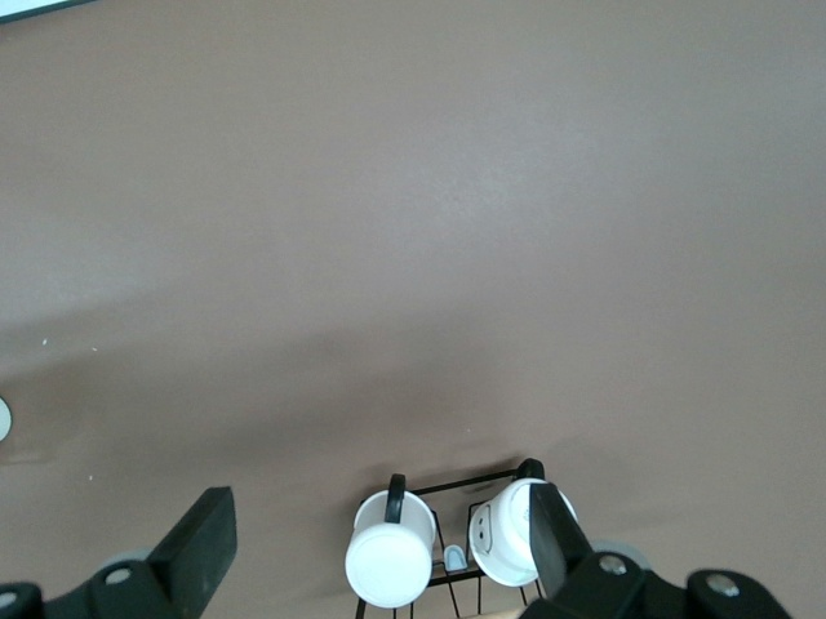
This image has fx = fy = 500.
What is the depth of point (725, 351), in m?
0.613
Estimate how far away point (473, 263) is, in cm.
60.6
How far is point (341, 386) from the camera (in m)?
0.627
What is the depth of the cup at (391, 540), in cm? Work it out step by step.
Real size ≈ 8.4 cm
Opposite edges: (352, 537), (432, 545)
Size in the image = sqrt((432 - 352)^2 + (545 - 537)^2) = 80 px
Distance = focal length * real size / size in the image = 500 * 8.4 / 80 = 52.5 cm
